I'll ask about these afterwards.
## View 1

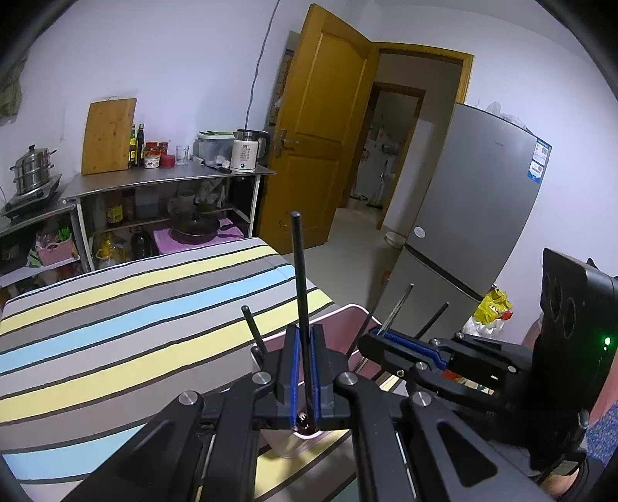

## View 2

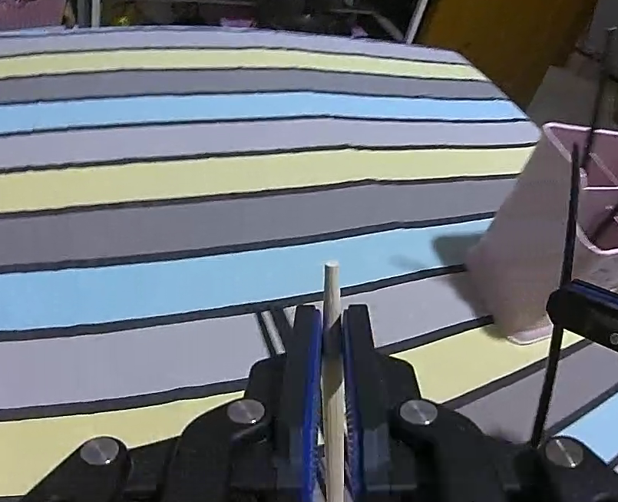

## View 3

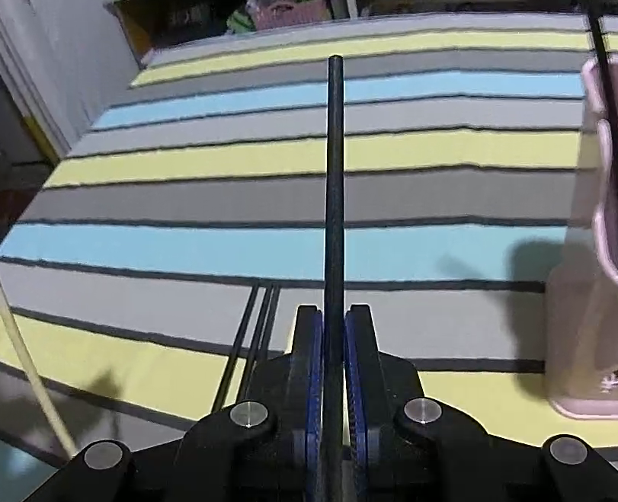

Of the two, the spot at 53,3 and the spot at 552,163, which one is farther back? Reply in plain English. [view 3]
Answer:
It's the spot at 53,3.
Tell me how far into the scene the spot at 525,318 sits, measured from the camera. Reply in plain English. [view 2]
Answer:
13.0 inches, roughly.
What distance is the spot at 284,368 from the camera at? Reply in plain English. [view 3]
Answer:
The spot at 284,368 sits about 3.8 inches away.
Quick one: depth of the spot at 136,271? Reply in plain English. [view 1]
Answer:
It's about 16.8 inches away.
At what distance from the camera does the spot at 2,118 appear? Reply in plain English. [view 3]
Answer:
Looks like 65.7 inches.
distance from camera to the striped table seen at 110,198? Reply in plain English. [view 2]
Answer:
13.6 inches or so.
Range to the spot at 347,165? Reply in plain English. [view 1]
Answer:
Its depth is about 74.8 inches.
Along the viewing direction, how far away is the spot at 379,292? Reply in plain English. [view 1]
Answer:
The camera is 73.0 inches from the spot at 379,292.
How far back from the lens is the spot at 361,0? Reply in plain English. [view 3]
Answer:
Roughly 49.8 inches.
